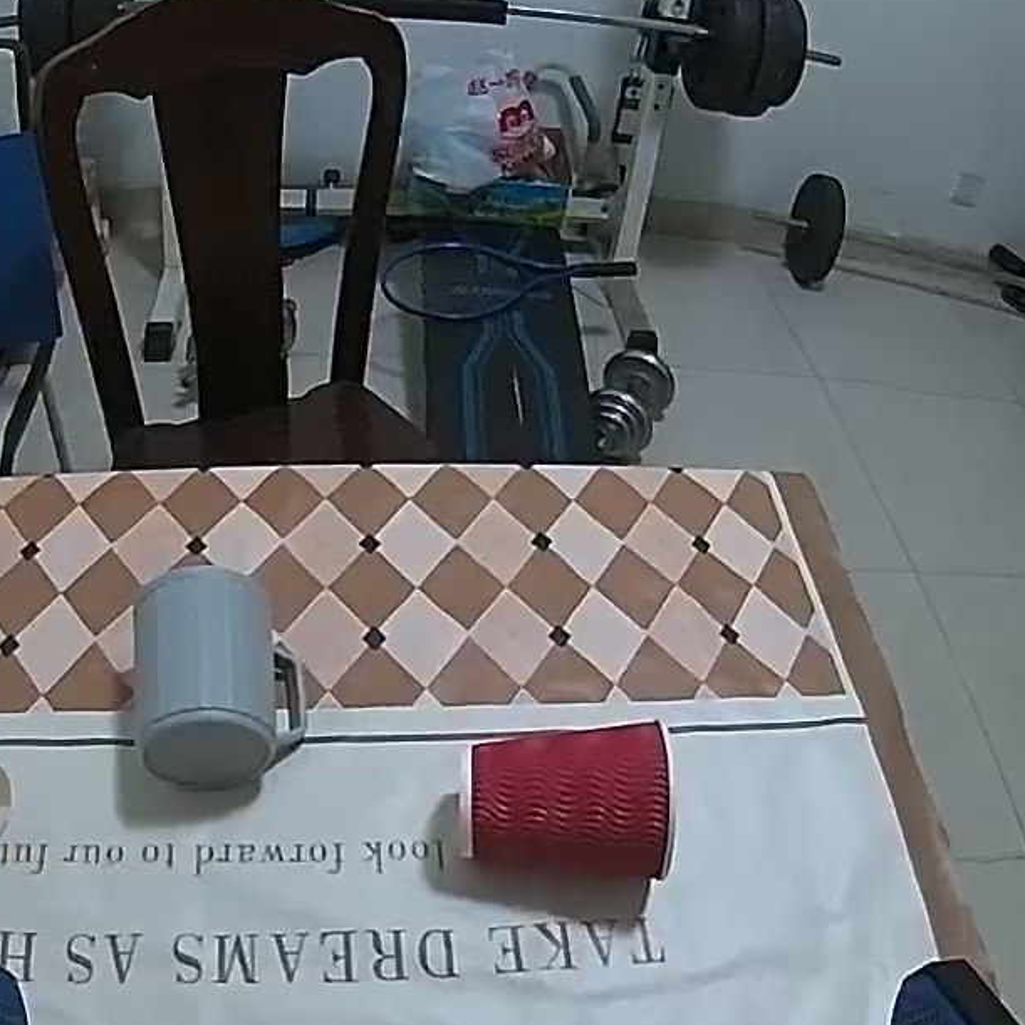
On a slide of this picture viewed from its reverse side, which way from the grey cup at (218, 702) is the red ribbed paper cup at (564, 801), left or right?
Left.
If the grey cup at (218, 702) tows the red ribbed paper cup at (564, 801) behind it, which way is the pair heading in the image, right or left?
Left.
